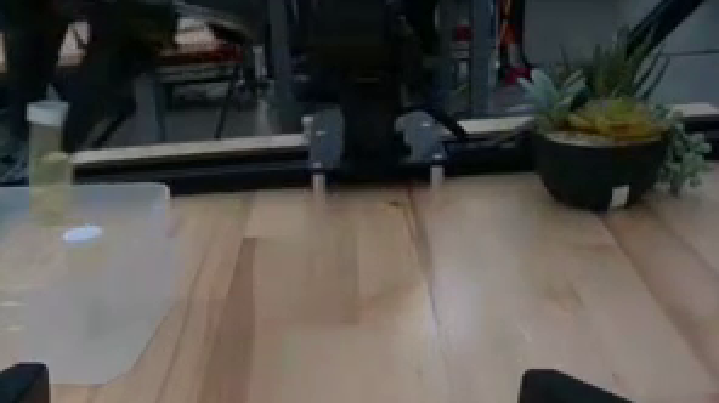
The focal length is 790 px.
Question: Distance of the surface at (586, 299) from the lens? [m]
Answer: 0.522 metres

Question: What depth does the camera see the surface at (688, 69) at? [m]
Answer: 4.077 metres

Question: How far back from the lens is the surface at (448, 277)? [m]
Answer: 0.560 metres

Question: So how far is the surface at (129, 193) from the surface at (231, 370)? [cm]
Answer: 16.2 centimetres

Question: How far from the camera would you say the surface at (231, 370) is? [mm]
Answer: 456 millimetres

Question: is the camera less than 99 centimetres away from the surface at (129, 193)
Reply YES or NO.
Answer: YES

